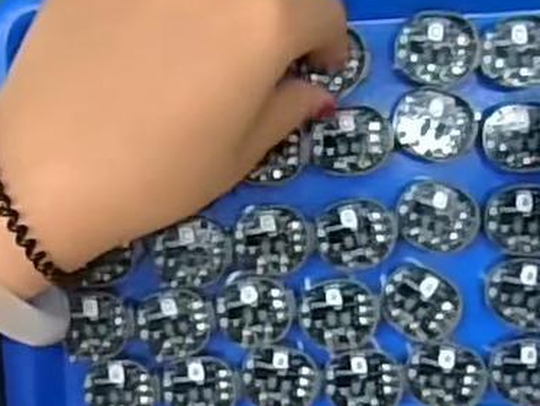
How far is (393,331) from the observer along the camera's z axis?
12.70 inches

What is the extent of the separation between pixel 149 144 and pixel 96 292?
0.110m

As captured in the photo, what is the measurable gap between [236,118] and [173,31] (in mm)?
29

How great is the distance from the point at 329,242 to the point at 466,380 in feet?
0.231

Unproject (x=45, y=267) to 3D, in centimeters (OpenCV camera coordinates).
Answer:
(-5.7, 1.6, 22.3)

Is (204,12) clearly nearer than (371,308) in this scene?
Yes

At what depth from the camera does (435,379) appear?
0.324 m

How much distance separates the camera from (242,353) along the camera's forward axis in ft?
1.059

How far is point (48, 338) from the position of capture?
0.235 meters

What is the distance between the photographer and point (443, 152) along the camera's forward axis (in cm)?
32.0

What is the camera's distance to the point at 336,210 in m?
0.321

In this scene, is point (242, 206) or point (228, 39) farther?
point (242, 206)

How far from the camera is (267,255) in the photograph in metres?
0.322

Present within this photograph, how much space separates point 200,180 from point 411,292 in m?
0.114

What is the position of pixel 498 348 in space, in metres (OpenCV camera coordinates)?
(0.082, 0.052, 0.324)

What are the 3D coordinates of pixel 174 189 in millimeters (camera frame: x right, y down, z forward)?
(-25, -4, 235)

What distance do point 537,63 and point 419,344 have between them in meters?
0.107

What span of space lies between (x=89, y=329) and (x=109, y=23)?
133 mm

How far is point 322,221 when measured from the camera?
32.1 centimetres

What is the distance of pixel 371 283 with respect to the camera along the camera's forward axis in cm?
32.1

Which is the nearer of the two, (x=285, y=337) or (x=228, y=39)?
(x=228, y=39)
